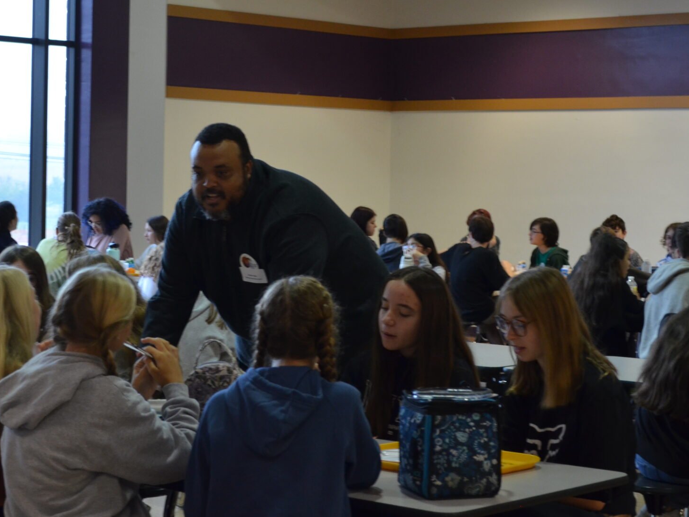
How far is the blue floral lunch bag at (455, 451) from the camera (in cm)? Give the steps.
Endpoints: (449, 388), (449, 499)
Physical size ≈ 24.2 cm
Size in pixels = 499 - 388 = 111 px
Focal length ≈ 1140 px
Depth = focal length · physical size / size in pixels = 1140 · 24.2 / 111 = 248.5 cm
